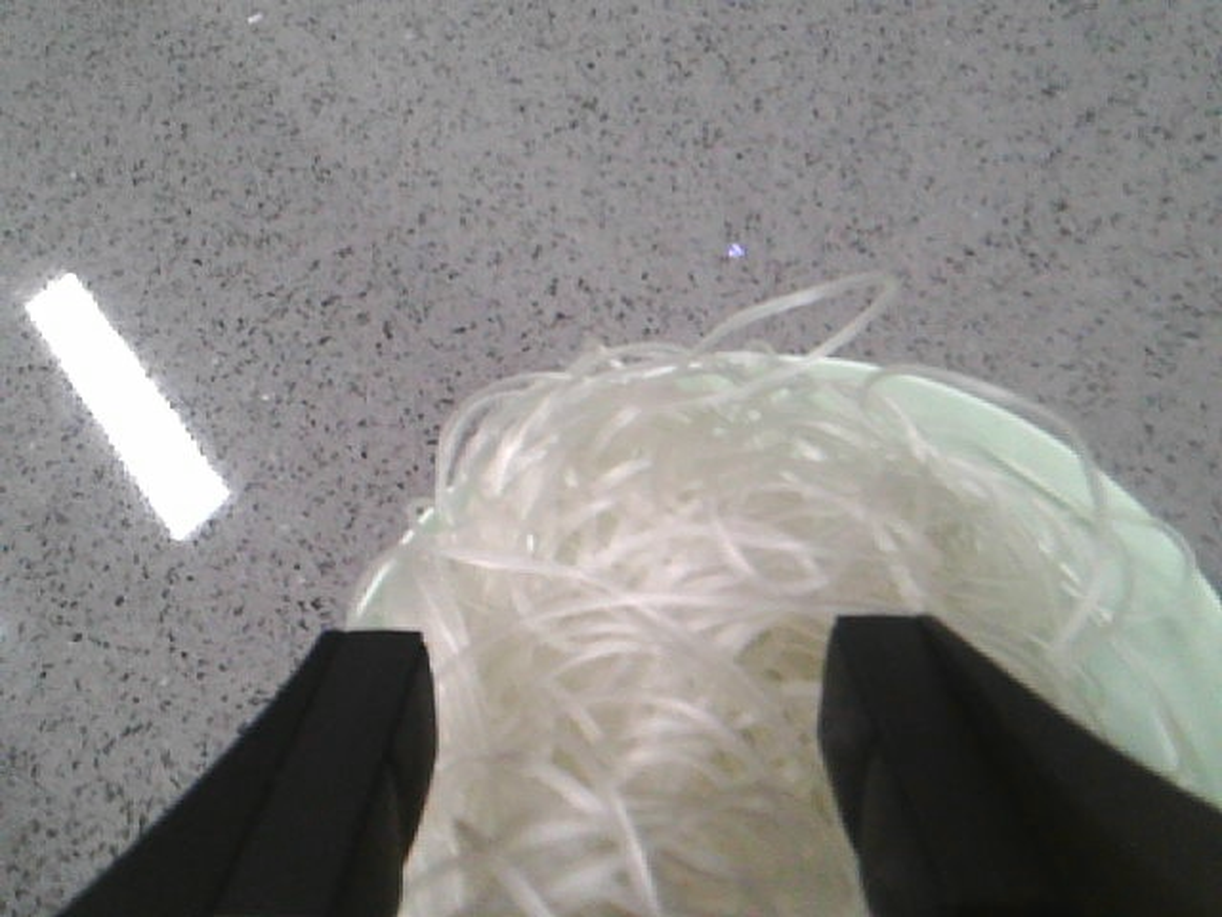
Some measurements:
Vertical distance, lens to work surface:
0.211m
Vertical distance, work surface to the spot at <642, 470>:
0.031m
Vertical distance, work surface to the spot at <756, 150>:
0.000m
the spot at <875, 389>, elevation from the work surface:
0.023m
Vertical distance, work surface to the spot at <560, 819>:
0.038m
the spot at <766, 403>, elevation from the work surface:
0.027m
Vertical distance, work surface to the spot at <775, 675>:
0.029m
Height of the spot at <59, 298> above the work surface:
0.000m
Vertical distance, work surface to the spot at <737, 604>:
0.029m
